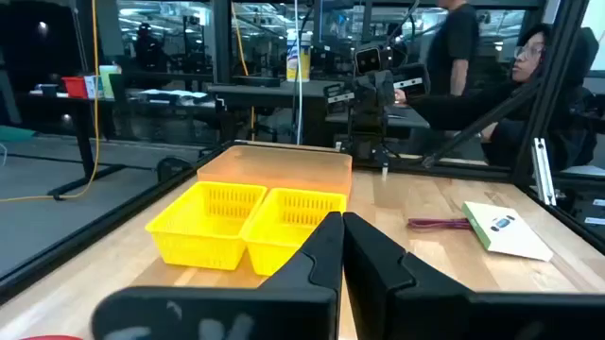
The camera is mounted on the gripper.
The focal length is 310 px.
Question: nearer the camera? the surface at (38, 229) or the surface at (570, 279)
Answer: The surface at (570, 279) is closest.

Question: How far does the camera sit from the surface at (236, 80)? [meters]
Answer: That's 1.15m.

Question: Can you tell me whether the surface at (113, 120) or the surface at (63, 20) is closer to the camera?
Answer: The surface at (63, 20) is closest.

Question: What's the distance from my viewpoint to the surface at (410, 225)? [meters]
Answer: I'd estimate 0.48m.

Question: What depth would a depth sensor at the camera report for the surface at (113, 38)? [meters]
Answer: Somewhere near 3.11m.

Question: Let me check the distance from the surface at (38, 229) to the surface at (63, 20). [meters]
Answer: Looks like 2.31m.

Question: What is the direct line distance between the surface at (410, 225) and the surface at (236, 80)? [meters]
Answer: 0.90m

